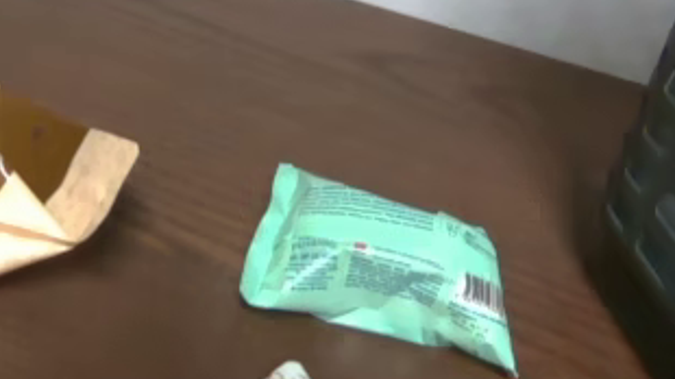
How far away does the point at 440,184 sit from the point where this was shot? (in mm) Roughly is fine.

432 mm

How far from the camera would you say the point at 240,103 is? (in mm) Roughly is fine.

443 mm

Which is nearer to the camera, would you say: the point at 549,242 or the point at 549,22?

the point at 549,242

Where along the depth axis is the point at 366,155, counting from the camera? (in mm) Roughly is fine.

434 mm

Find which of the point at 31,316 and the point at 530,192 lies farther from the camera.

the point at 530,192

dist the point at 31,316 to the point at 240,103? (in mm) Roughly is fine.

205 mm

